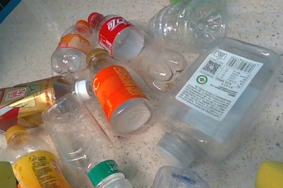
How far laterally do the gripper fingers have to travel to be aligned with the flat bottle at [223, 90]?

Right 9.8 cm.

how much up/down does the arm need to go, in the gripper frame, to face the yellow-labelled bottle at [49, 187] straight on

Down 14.4 cm.

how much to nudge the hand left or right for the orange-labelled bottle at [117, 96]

Left 1.8 cm.

